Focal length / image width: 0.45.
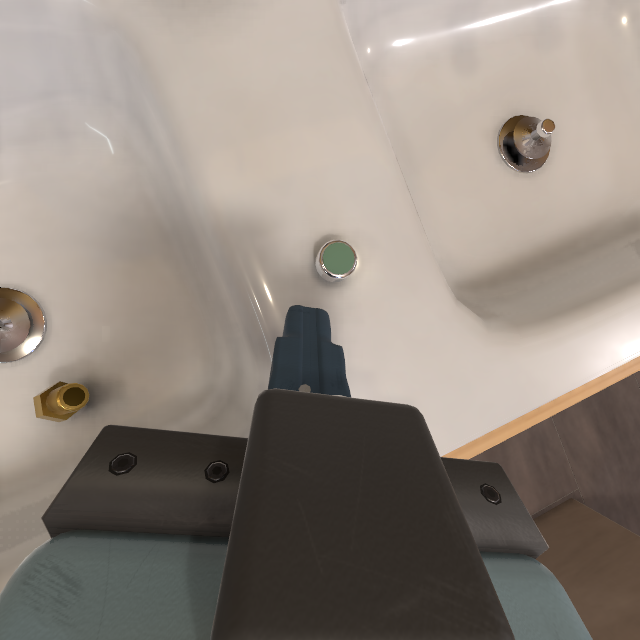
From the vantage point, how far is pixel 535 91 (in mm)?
332

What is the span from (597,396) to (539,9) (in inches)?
59.95

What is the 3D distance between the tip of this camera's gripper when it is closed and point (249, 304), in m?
0.048

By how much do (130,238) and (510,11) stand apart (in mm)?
433

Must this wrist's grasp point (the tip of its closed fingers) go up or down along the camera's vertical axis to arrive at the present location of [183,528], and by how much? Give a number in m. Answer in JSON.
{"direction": "down", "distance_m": 0.031}

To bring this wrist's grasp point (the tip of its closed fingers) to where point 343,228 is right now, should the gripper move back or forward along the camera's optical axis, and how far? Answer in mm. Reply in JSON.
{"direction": "forward", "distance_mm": 37}

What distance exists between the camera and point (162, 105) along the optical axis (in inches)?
7.36

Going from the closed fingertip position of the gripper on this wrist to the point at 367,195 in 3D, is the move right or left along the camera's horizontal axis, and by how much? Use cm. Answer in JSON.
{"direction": "right", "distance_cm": 3.8}

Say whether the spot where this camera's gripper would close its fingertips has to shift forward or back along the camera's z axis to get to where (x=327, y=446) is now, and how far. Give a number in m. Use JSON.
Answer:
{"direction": "back", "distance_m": 0.111}

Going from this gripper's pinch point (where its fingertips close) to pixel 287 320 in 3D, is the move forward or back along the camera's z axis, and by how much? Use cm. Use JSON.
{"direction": "back", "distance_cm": 2.0}

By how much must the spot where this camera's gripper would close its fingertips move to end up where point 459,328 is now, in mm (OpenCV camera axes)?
(101, 1, 48)

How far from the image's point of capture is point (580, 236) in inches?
12.79

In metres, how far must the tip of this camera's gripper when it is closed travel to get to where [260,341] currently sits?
0.043

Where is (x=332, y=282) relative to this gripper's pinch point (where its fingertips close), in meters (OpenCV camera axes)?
(0.016, -0.029, 0.035)

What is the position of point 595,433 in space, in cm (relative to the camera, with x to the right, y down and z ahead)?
(116.8, 48.1, 130.8)

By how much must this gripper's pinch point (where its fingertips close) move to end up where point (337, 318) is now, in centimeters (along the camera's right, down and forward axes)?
(1.9, -0.6, 3.5)

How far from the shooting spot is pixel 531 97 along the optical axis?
33.2cm

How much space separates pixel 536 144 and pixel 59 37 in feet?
1.331

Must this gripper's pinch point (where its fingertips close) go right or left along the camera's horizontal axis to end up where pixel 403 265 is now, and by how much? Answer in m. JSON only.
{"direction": "right", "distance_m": 0.062}

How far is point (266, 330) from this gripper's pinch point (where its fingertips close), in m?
0.039
